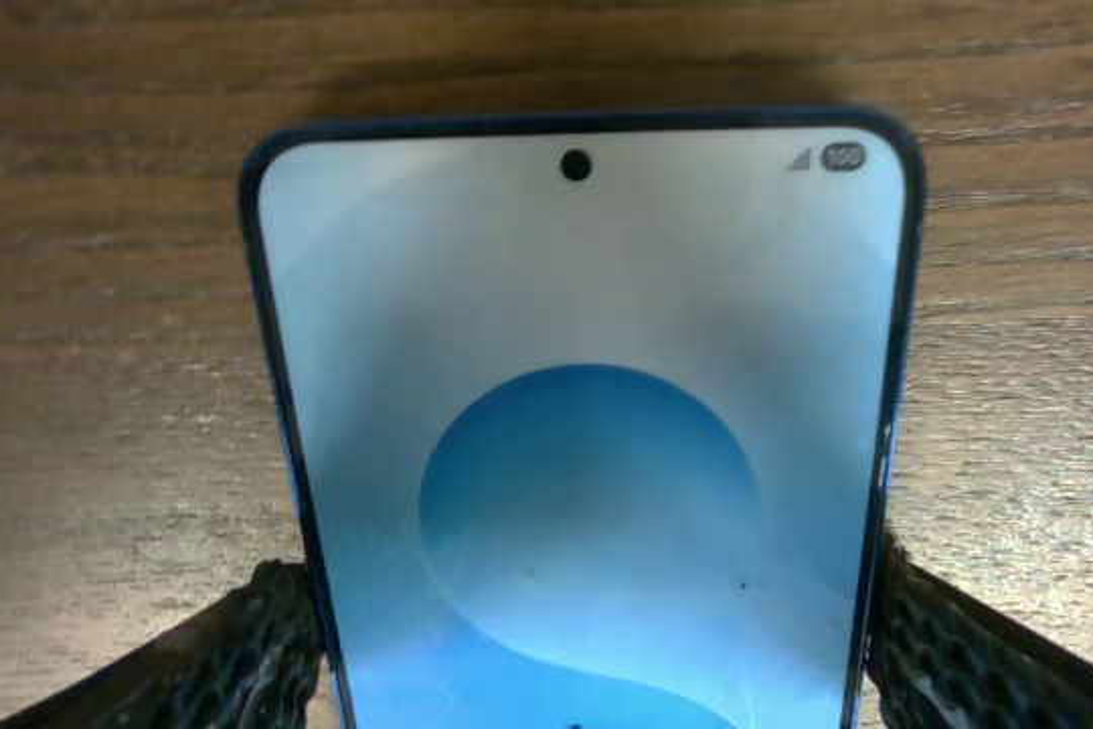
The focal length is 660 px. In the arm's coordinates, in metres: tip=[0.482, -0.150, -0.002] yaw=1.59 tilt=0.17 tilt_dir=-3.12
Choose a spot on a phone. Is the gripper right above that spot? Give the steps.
Phone: at (581, 406)
Spot straight below the gripper: (593, 598)
Offset right in the image ≈ -0.001 m
Offset up in the image ≈ 0.034 m
Image right, in the arm's axes = (cos(yaw), sin(yaw)) = (cos(1.59), sin(1.59)) = (-0.019, 1.000)
Image up, in the arm's axes = (-sin(yaw), cos(yaw)) = (-1.000, -0.019)
Move = offset right · image right + offset up · image up = -0.001 · (-0.019, 1.000) + 0.034 · (-1.000, -0.019) = (-0.034, -0.002) m
New position = tip + move = (0.482, -0.150) + (-0.034, -0.002) = (0.448, -0.152) m
Length of the move = √((-0.034)² + (-0.002)²) = 0.034 m
Lined up (within 0.02 m)? 0.034 ≥ 0.02, so no
